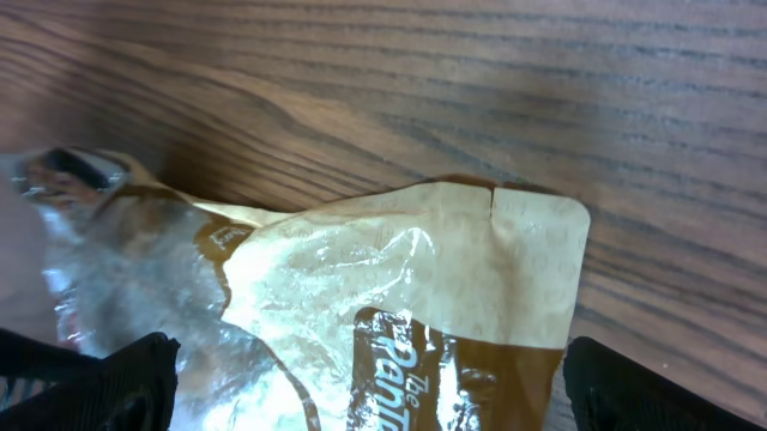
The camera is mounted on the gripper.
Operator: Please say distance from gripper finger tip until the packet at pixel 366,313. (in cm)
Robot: approx. 4 cm
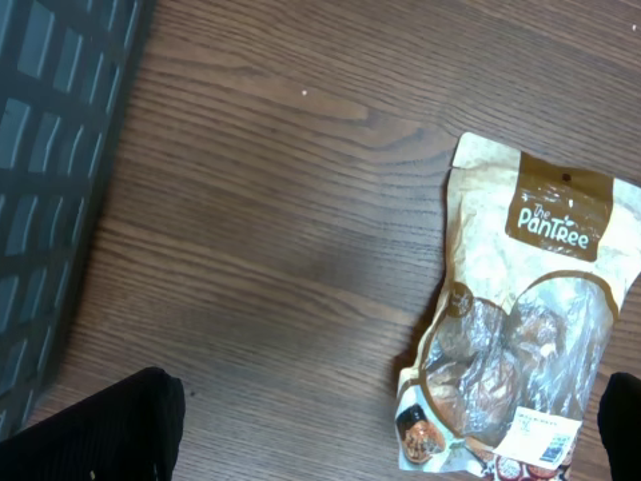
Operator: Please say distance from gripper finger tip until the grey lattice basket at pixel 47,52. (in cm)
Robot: approx. 19 cm
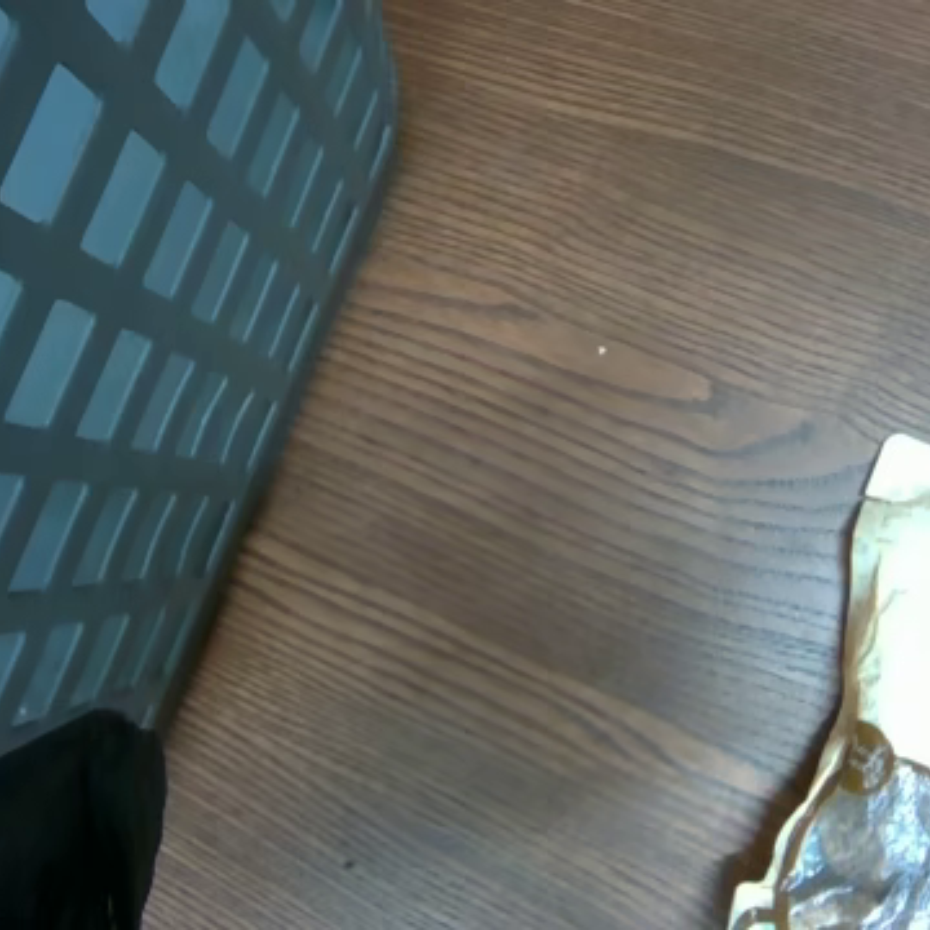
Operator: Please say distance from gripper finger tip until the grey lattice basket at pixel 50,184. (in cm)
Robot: approx. 14 cm
